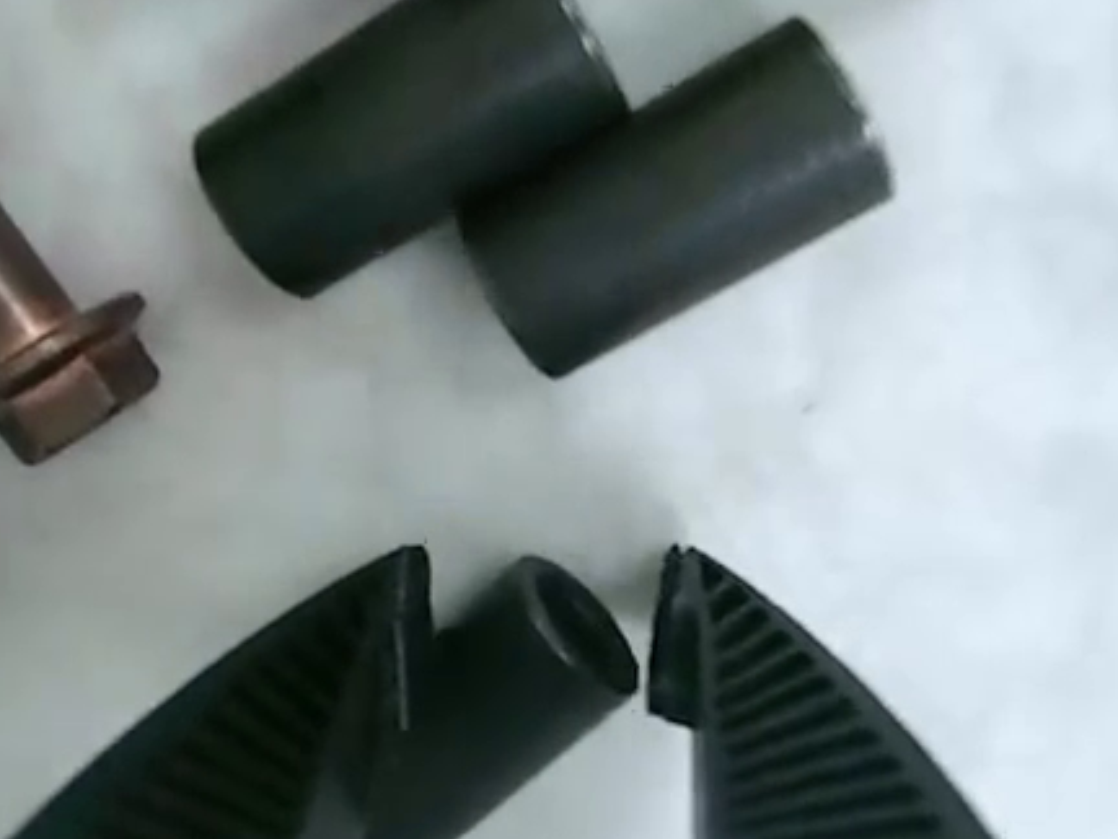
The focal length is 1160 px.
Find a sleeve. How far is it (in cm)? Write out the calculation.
Position in the image: (500, 692)
Endpoints: (425, 668), (524, 784)
Apparent size = √((524 − 425)² + (784 − 668)²) = 153 px
Physical size ≈ 1.6 cm
Depth = focal length × physical size ÷ apparent size = 1160 × 1.6 ÷ 153 = 12.1 cm
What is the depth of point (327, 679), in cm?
10.6
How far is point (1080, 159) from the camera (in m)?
0.108
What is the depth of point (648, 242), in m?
0.097
